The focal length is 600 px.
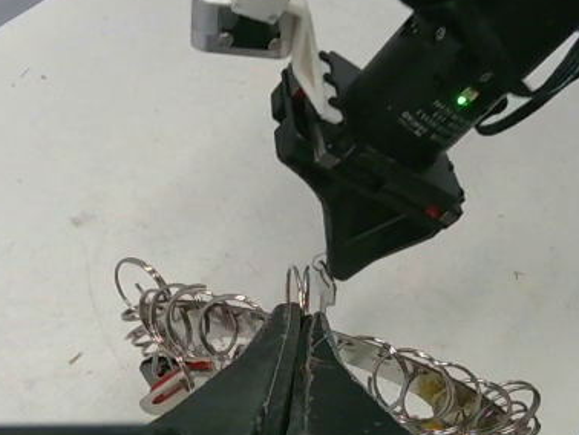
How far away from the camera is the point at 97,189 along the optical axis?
0.560 metres

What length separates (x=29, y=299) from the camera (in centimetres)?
49.8

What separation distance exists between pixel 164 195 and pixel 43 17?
28.5cm

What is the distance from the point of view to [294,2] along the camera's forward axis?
0.765 feet

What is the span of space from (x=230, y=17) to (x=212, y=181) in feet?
1.110

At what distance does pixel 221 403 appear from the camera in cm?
8.6

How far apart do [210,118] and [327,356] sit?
20.65 inches

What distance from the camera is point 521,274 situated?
0.519 metres

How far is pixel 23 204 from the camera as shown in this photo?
549 mm

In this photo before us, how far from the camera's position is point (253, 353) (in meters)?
0.110

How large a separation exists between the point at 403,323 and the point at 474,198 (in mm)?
152

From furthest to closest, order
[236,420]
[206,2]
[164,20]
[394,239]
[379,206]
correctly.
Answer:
[164,20] → [394,239] → [379,206] → [206,2] → [236,420]

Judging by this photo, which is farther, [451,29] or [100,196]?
[100,196]

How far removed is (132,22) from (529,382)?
54.9cm

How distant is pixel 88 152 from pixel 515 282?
1.348ft

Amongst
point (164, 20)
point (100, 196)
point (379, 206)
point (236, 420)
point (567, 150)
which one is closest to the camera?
point (236, 420)

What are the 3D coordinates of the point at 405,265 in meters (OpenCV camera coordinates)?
(0.101, 0.042, 0.521)

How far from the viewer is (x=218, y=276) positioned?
51.2cm

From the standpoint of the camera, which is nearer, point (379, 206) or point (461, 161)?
point (379, 206)

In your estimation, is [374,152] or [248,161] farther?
[248,161]

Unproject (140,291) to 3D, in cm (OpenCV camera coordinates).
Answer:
(-12.3, 6.2, 50.3)

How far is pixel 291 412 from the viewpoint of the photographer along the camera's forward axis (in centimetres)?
8.3

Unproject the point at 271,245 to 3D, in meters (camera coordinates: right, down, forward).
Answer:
(-0.015, 0.025, 0.530)
